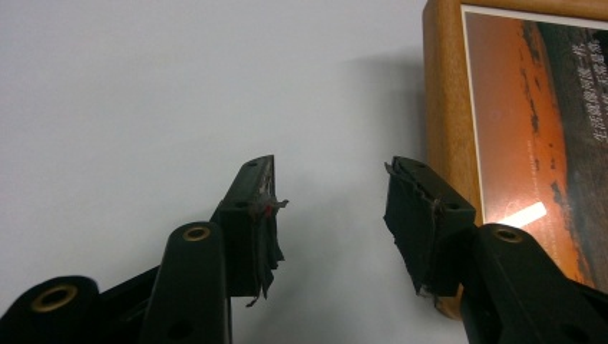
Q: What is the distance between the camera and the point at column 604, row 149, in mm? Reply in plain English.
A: The point at column 604, row 149 has a depth from the camera of 140 millimeters.
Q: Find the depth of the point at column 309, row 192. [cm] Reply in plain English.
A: In camera coordinates, the point at column 309, row 192 has a depth of 15.6 centimeters.
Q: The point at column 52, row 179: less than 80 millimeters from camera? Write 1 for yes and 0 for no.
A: 0
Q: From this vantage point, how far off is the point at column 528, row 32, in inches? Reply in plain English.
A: Along the camera's viewing axis, the point at column 528, row 32 is 6.4 inches out.
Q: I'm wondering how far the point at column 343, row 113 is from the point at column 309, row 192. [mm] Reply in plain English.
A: The actual distance between the point at column 309, row 192 and the point at column 343, row 113 is close to 60 millimeters.
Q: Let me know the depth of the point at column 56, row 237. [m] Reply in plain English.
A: The range from the camera to the point at column 56, row 237 is 0.133 meters.
